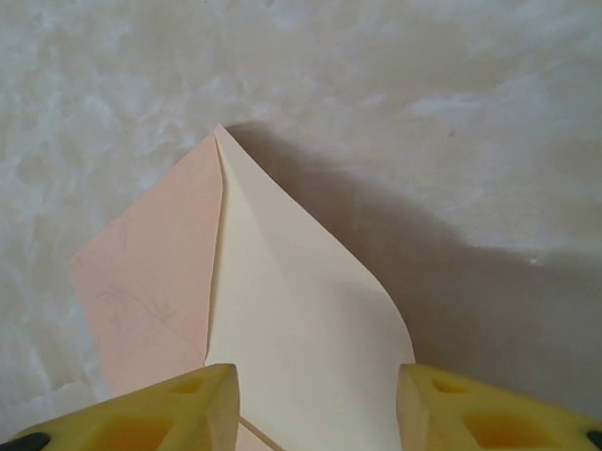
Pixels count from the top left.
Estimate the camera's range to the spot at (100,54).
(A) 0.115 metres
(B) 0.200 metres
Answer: (B)
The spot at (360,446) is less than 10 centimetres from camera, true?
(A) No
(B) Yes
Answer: (A)
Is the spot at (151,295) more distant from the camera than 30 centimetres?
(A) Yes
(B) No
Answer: (B)
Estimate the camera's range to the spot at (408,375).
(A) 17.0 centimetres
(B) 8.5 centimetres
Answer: (B)
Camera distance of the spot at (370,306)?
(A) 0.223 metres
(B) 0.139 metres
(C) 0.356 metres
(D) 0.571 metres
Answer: (B)
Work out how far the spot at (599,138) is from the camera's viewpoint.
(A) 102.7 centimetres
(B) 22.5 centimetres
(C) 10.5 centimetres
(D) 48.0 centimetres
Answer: (C)
